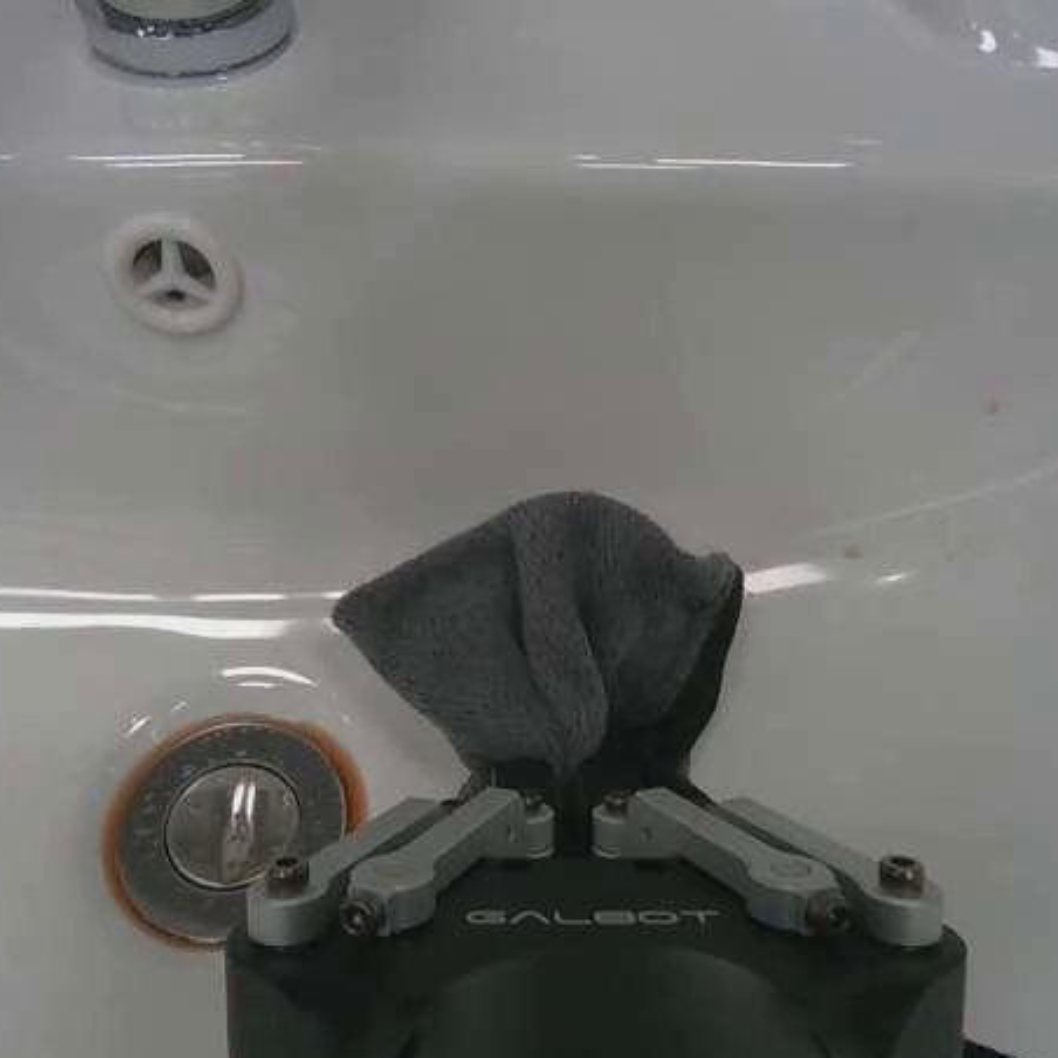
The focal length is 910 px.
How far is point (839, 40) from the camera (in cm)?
21.1
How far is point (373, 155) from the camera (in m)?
0.18
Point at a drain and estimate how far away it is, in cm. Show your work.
Pixel: (176, 279)
Opposite edges: (134, 313), (212, 235)
Size in pixels = √((212 - 134)² + (313 - 235)²) = 110 px
True size ≈ 2.4 cm
Distance = focal length × true size / size in pixels = 910 × 2.4 / 110 = 19.9 cm
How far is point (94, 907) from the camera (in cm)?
24.3
